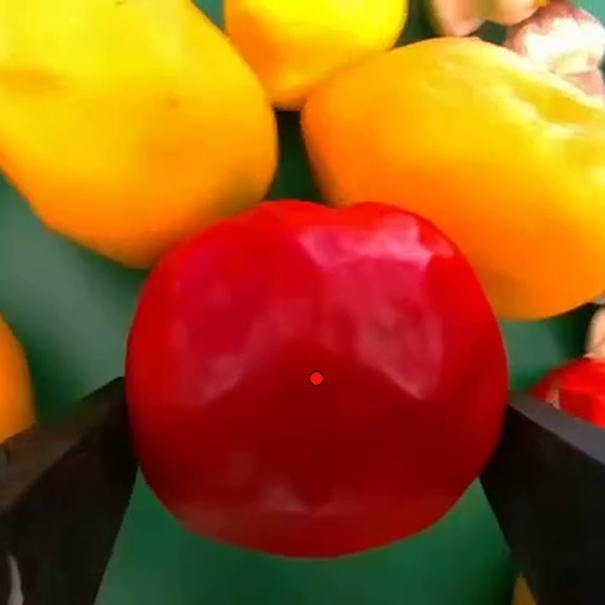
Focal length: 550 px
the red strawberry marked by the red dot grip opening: 2.3 inches
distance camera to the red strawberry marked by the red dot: 2.9 inches
